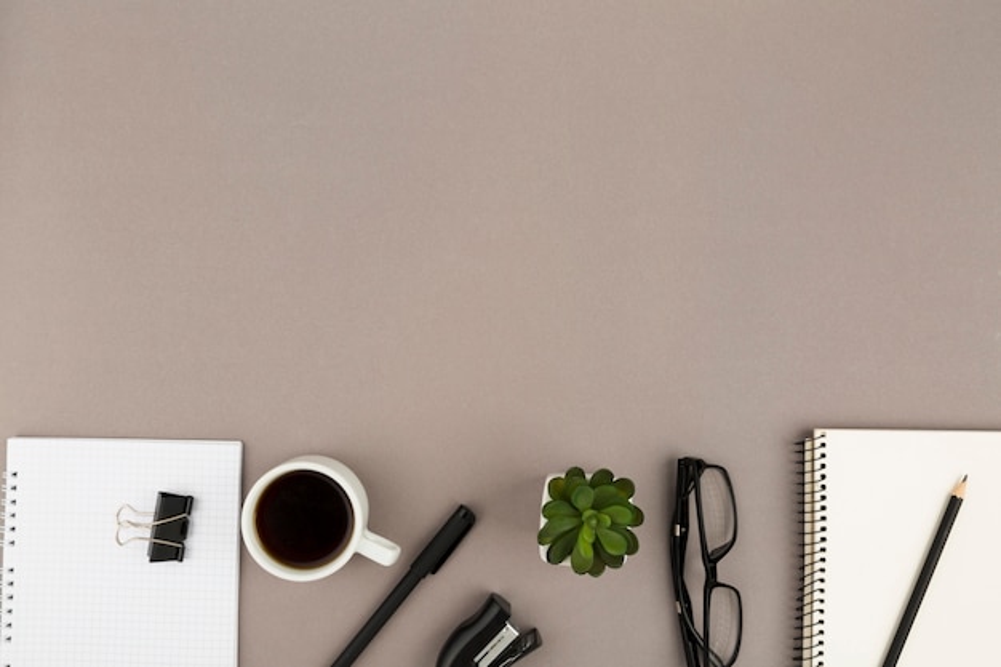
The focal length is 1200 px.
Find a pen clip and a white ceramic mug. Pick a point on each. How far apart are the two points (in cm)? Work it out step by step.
Pen clip: pixel (459, 535), depth ≈ 70.4 cm
White ceramic mug: pixel (341, 549), depth ≈ 68.2 cm
Offset in the image plane ≈ 6.7 cm
Depth offset = 70.4 - 68.2 = 2.2 cm
Distance = √(offset in the image plane² + depth offset²) = √(6.7² + 2.2²) = 7.1 cm
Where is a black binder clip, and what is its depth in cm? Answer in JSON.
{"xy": [159, 527], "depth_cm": 70.8}
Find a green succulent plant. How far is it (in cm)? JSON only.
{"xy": [590, 520], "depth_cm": 65.3}
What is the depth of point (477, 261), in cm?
72.1
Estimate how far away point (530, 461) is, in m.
0.719
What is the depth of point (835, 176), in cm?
72.5
